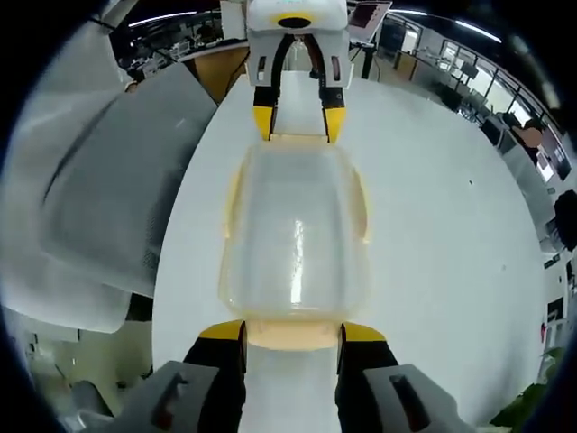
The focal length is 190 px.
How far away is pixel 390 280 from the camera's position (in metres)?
0.20

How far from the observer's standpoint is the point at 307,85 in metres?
0.42

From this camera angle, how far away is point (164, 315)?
0.571ft

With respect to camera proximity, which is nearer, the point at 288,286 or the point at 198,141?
the point at 288,286

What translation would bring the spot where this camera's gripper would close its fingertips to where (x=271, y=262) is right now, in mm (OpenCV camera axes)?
(-28, -25, 52)

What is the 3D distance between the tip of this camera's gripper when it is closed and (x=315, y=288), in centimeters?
4.4

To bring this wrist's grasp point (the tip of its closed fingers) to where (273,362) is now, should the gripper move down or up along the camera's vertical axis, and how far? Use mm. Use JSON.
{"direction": "down", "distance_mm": 80}

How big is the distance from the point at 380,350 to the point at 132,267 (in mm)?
264

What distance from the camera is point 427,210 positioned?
244mm

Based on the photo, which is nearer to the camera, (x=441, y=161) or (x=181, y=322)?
(x=181, y=322)

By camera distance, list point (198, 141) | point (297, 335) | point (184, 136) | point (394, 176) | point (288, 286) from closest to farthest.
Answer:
point (297, 335) < point (288, 286) < point (394, 176) < point (184, 136) < point (198, 141)

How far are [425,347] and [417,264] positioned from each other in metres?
0.11

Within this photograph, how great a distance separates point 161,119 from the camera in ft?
0.79

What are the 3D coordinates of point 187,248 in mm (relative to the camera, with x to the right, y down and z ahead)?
(-128, 22, 212)

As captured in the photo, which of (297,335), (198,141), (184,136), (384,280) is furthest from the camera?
(198,141)

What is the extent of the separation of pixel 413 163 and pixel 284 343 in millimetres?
361

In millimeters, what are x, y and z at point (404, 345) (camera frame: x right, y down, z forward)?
(135, 135, 163)

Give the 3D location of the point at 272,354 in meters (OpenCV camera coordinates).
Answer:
(-0.017, 0.127, 0.164)

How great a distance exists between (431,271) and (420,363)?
12.5 centimetres

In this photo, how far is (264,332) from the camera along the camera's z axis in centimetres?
11.2

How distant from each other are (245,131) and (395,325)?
0.38 meters

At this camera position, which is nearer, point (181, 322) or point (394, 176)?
point (181, 322)

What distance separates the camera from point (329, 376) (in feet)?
0.50

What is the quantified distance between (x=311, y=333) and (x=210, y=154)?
301 millimetres

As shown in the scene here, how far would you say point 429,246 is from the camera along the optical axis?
218 mm

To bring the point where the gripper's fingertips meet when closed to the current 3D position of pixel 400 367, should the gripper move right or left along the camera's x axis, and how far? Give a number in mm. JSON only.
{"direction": "right", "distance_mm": 31}

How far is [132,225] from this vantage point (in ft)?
0.64
